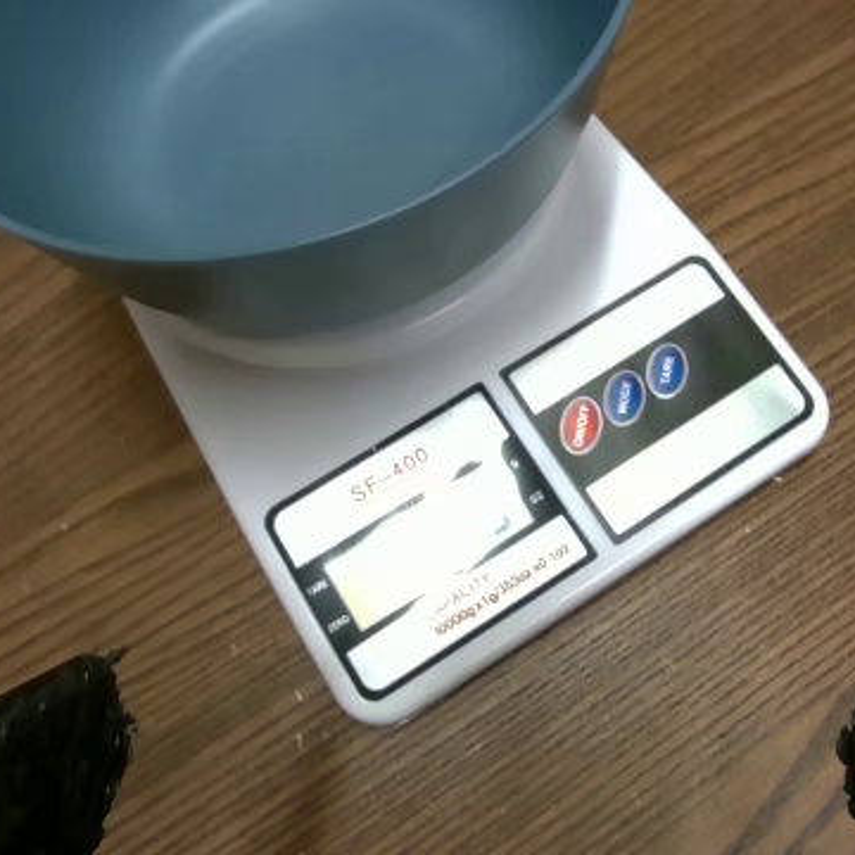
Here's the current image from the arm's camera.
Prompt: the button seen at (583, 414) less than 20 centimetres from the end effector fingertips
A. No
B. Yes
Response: B.

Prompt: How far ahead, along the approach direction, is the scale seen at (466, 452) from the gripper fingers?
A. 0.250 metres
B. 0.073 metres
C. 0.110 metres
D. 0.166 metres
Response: C.

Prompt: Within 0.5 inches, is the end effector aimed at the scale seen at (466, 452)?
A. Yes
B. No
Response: B.

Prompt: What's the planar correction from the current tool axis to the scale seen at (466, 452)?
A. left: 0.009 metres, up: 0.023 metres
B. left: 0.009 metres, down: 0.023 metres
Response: B.

